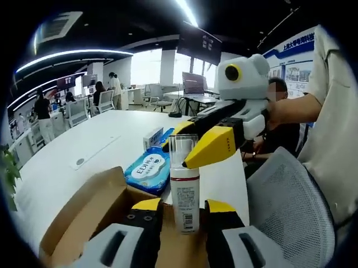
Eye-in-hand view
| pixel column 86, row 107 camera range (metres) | 1.84 |
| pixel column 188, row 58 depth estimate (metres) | 3.52 |
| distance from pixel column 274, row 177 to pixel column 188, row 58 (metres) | 4.67 |
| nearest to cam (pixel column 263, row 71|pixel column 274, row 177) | pixel column 263, row 71 |
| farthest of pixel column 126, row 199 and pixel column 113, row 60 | pixel column 113, row 60 |
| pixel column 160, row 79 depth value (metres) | 4.08 |
